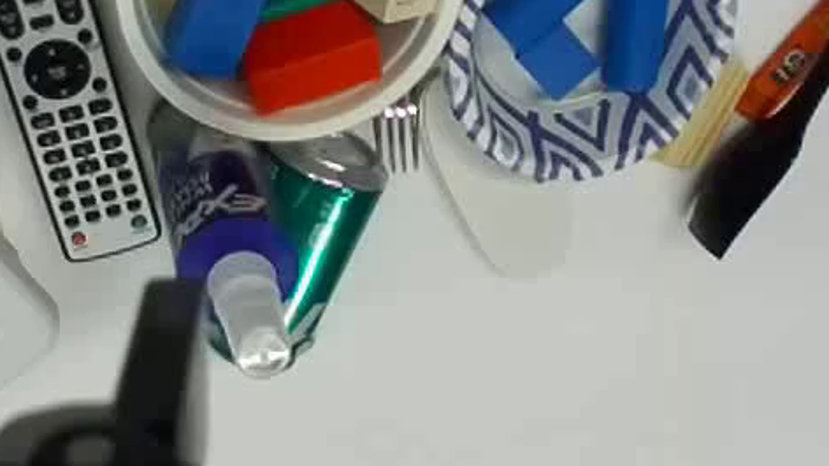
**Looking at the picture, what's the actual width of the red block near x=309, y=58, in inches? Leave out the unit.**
1.6

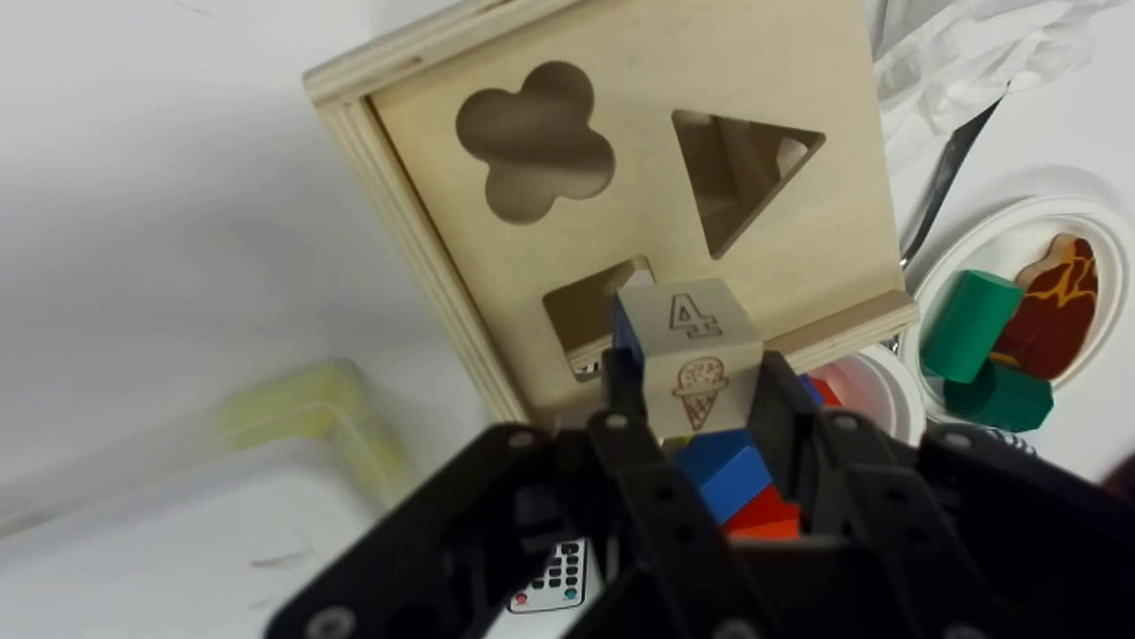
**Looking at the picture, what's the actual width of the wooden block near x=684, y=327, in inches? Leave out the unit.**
1.2

